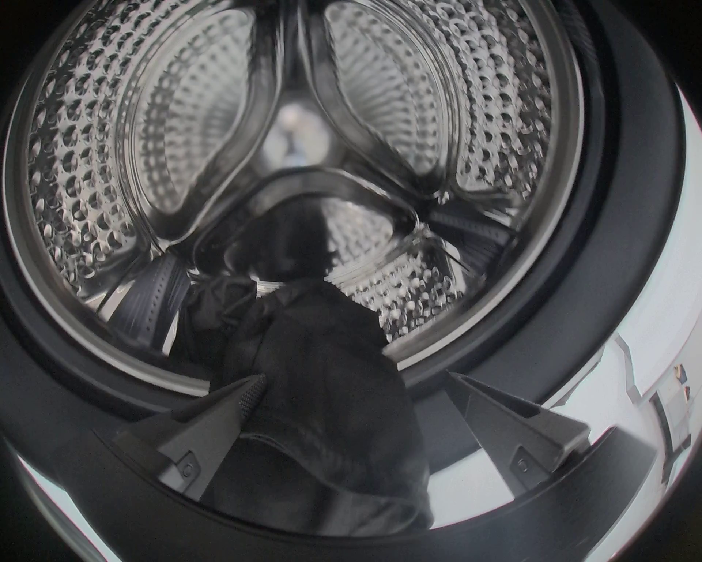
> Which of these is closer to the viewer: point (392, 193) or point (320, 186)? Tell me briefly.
Point (320, 186) is the nearer one.
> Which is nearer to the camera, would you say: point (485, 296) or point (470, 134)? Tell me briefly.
Point (485, 296) sits closer.
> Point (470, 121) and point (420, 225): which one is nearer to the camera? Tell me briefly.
Closer: point (470, 121)
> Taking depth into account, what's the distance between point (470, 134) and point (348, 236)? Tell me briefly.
Straight line: 24.7cm.
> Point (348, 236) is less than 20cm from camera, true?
no
